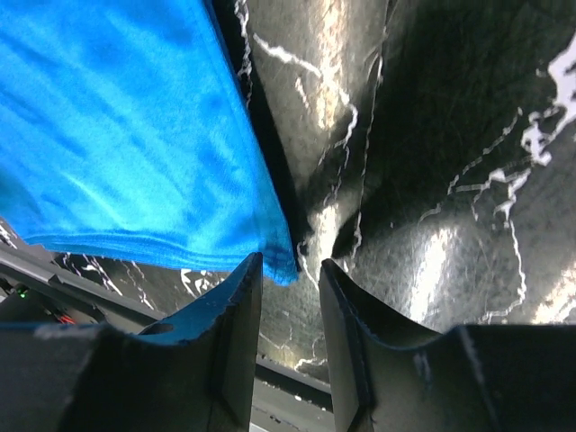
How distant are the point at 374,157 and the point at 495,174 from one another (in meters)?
0.034

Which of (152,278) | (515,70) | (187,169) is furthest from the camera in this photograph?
(152,278)

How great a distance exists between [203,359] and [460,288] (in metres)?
0.105

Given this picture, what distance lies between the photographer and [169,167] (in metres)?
0.154

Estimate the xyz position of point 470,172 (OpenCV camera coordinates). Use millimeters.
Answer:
(52, -14, 101)

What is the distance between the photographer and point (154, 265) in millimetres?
233

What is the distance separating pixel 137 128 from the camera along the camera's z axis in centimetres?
14.7

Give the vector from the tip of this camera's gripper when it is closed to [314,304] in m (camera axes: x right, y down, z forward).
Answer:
(0.014, 0.024, 0.032)

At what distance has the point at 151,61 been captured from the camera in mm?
121

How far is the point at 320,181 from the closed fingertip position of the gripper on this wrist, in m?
0.042

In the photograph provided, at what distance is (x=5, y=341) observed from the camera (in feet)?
0.109

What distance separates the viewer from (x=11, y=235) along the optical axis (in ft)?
1.065

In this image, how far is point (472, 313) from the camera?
0.448 feet

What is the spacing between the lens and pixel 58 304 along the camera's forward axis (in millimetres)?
378

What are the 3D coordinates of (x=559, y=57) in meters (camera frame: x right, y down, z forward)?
(0.058, -0.036, 0.076)

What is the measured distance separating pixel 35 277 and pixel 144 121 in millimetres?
329

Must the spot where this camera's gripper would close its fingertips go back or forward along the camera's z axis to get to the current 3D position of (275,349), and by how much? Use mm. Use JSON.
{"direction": "forward", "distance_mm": 88}

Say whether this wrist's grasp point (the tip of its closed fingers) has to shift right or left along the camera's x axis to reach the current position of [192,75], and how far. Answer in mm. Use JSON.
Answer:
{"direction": "left", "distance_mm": 31}

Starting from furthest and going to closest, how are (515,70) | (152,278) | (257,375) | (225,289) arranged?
(257,375) → (152,278) → (225,289) → (515,70)

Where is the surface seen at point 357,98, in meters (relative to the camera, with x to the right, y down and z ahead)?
(0.019, -0.035, 0.102)

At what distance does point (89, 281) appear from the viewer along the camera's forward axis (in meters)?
0.317

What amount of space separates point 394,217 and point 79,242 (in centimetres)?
21.9

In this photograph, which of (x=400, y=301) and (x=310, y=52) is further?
(x=400, y=301)

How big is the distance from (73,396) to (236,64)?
0.103 metres

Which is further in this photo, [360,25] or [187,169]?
[187,169]

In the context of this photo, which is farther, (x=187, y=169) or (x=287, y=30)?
(x=187, y=169)

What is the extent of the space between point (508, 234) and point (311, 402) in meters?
0.215
